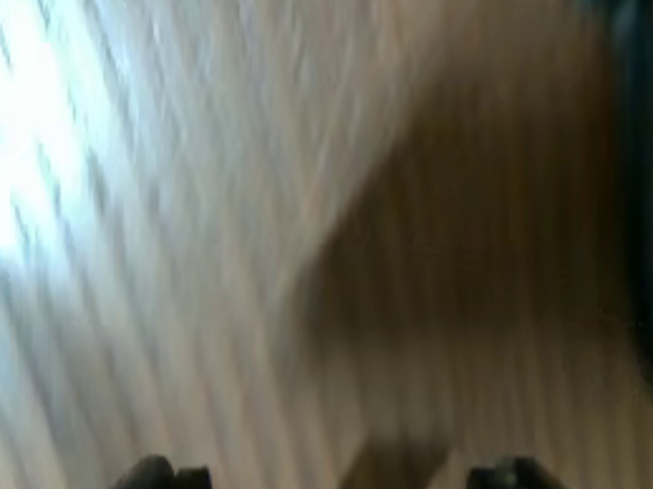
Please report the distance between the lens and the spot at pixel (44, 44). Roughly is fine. Its depth is about 0.10 m.
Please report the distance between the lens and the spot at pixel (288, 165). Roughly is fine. Its depth is about 0.11 m.
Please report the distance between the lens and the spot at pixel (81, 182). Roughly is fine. Its depth is about 0.11 m.
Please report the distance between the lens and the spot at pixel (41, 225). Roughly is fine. Its depth is about 0.11 m.
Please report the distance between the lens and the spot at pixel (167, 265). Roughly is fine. Its depth is about 0.12 m.
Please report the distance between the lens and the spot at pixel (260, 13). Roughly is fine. Its depth is about 0.10 m.
